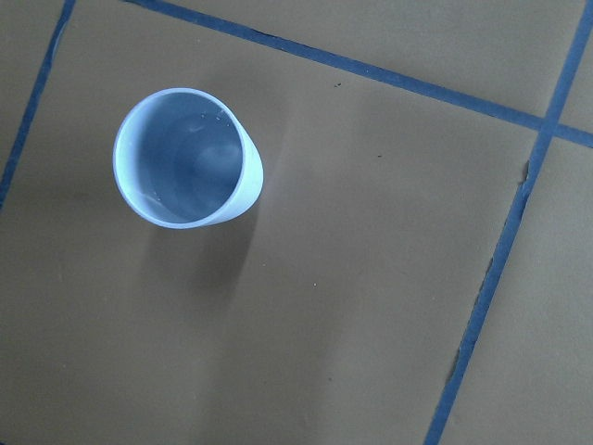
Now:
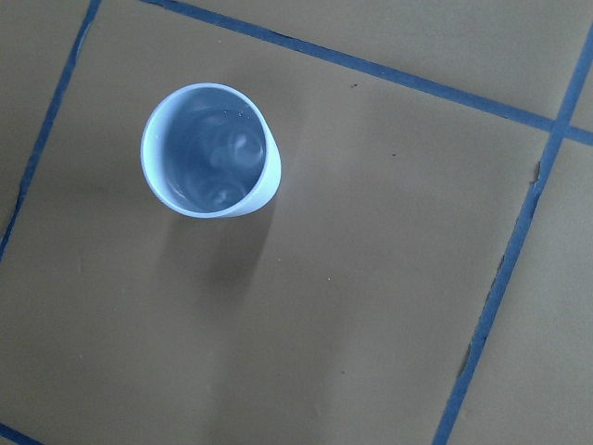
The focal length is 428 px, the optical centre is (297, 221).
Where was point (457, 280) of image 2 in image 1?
[445, 284]
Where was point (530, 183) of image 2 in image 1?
[518, 183]
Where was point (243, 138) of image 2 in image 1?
[221, 143]
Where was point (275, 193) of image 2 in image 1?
[258, 198]
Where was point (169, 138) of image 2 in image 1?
[143, 145]
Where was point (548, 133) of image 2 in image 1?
[537, 132]
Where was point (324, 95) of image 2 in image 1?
[307, 96]
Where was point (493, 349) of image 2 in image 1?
[482, 354]
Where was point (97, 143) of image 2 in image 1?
[75, 147]
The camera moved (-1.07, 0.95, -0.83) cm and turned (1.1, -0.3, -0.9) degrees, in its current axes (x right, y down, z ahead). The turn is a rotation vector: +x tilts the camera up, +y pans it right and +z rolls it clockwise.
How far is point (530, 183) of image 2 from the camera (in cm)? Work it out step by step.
Same point in image 1: (518, 183)
Lens distortion: small
Without the rotation = (518, 183) rotated by (-1.1, 0.3, 0.9) degrees = (521, 195)
Parallax in y = 195 − 183 = 12 px
Pixels from centre = 195 − 221 = -26 px
Depth = (focal length × move down − pixels from centre × move ahead) ÷ parallax = (428 × 0.95 − (-26) × (-0.83)) ÷ 12 = (406.6 − 21.58) ÷ 12 = 385.02 ÷ 12 = 32.1 cm
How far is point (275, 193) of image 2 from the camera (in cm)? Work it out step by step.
Same point in image 1: (258, 198)
Lens distortion: small
Without the rotation = (258, 198) rotated by (-1.1, 0.3, 0.9) degrees = (261, 206)
Parallax in x = 261 − 275 = -14 px
Pixels from centre = 261 − 297 = -36 px
Depth = (focal length × move right − pixels from centre × move ahead) ÷ parallax = (428 × (-1.07) − (-36) × (-0.83)) ÷ (-14) = (-457.96 − 29.88) ÷ (-14) = -487.84 ÷ (-14) = 34.8 cm
